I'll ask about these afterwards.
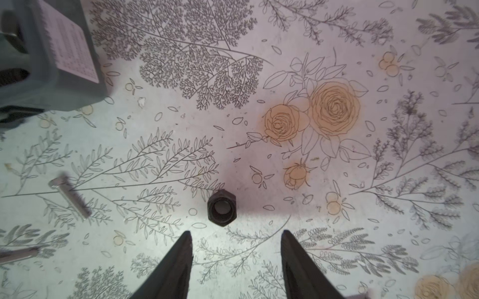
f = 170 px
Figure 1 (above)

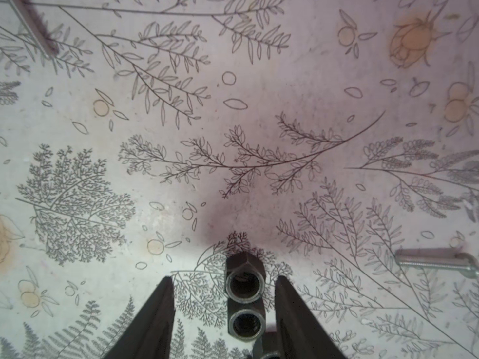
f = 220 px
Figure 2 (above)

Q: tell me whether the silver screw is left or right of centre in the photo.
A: right
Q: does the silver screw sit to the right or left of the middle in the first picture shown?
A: left
